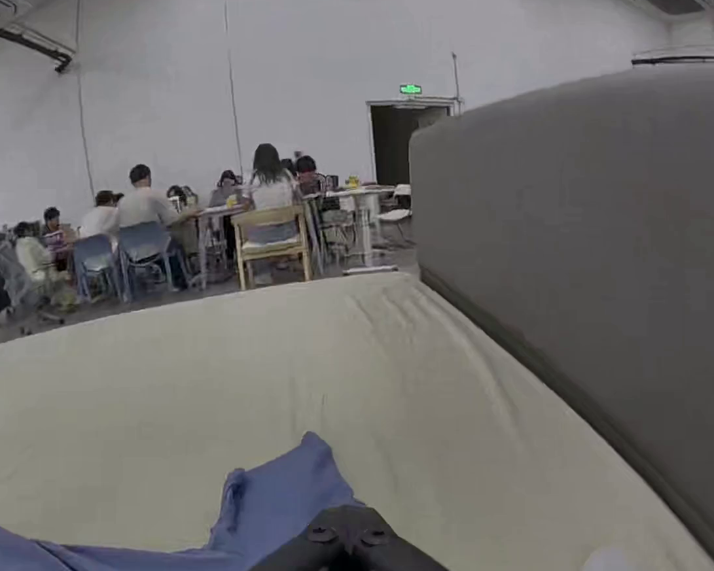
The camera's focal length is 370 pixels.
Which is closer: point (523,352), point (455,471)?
Point (455,471) is in front.
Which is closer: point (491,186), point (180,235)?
Point (491,186) is in front.
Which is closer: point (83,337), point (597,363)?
Point (597,363) is in front.
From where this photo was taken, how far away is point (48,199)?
Point (48,199) sits about 4950 millimetres away.
